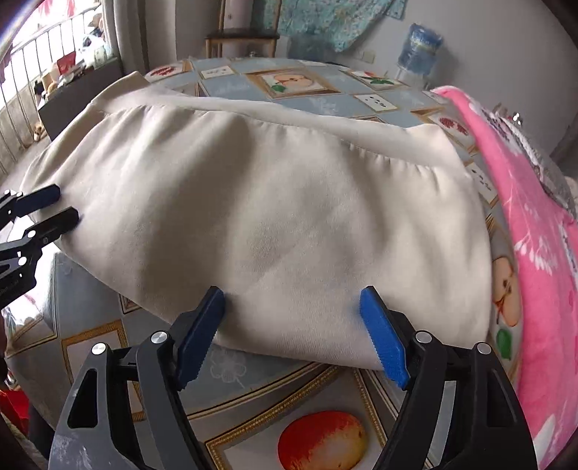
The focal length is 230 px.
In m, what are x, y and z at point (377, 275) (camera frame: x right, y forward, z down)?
(0.051, 0.125, 0.024)

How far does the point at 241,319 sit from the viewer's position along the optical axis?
4.39 inches

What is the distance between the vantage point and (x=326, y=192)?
0.475 ft

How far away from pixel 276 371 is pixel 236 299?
0.163 ft

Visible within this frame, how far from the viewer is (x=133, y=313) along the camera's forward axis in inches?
4.67

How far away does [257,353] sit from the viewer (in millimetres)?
117

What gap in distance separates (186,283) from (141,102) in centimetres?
22.4

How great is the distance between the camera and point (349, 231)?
0.449 feet

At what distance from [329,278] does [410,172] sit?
0.118 metres

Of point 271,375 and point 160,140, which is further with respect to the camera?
point 160,140

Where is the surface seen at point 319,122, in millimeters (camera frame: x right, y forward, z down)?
(29, 197, -107)

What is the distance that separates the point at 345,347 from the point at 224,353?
2.73 inches

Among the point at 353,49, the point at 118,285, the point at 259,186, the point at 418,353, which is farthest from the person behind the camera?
the point at 353,49

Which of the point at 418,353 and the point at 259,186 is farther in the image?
the point at 259,186

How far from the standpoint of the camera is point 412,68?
1.088m

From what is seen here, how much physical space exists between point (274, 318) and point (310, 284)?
0.027 metres

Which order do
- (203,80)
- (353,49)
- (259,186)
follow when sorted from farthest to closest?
1. (353,49)
2. (203,80)
3. (259,186)

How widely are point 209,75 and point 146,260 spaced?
38.0cm

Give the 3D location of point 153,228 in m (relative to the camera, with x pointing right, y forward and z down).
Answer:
(-0.077, 0.113, -0.004)

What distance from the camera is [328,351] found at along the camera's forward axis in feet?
0.351

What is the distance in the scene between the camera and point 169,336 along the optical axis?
0.230 feet

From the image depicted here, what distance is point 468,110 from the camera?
372 mm

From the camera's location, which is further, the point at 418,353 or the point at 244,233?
the point at 244,233
